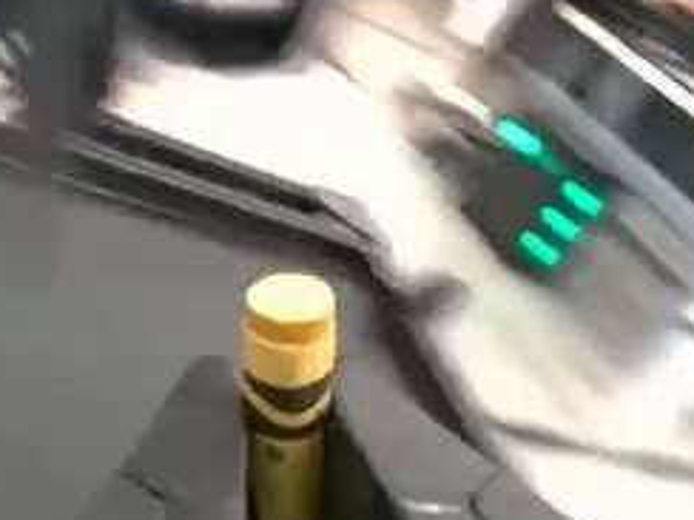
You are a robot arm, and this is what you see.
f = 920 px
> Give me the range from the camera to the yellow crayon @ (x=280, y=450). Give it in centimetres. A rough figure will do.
9cm
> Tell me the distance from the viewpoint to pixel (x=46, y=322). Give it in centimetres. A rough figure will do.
44cm
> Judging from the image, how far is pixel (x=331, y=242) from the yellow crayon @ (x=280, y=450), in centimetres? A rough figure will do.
58cm
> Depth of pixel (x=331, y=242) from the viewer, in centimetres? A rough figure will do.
68cm
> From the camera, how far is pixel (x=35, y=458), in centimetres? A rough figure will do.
37cm
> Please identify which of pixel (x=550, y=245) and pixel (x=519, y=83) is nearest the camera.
pixel (x=550, y=245)
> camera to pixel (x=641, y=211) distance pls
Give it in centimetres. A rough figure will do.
382cm
